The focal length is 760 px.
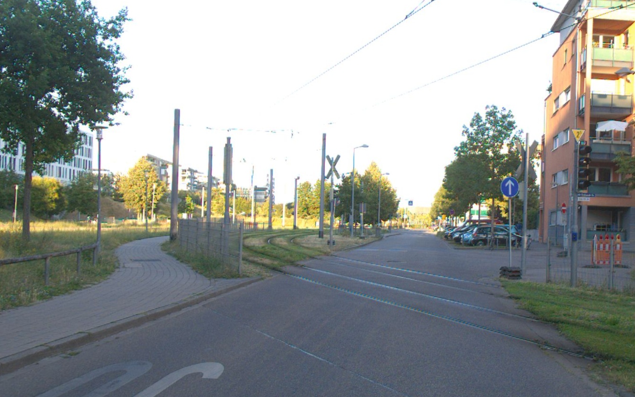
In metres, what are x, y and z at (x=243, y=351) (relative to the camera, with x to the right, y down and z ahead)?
(-0.87, 1.73, 9.09)

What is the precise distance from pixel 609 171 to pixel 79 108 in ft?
119

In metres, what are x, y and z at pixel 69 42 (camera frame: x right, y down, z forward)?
(-9.48, -5.70, 30.17)

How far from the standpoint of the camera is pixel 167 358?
8.59m

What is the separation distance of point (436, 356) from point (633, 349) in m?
2.50

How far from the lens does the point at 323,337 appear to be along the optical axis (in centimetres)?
1010

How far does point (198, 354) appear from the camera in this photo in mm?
8813

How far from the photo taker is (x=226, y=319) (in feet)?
38.9

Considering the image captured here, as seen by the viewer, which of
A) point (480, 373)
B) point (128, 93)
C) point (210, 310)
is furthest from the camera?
point (128, 93)

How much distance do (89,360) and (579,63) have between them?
4710 cm

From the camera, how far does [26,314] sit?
1111 centimetres

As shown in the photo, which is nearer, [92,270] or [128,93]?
[92,270]

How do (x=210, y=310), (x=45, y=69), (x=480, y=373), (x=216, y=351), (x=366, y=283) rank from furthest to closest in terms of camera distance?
1. (x=45, y=69)
2. (x=366, y=283)
3. (x=210, y=310)
4. (x=216, y=351)
5. (x=480, y=373)

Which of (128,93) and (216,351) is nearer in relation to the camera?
(216,351)

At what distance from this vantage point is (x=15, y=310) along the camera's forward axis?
11.7 metres

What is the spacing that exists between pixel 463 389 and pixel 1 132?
2454 cm

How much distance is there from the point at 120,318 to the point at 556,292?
1001 cm

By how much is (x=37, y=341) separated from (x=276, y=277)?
36.8 ft

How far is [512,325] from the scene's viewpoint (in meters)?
11.5

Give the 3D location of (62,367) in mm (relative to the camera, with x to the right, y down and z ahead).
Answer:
(-2636, 1672, 8057)

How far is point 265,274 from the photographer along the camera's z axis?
20.1 metres

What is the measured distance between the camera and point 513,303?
14805 mm

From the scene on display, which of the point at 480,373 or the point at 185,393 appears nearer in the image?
the point at 185,393
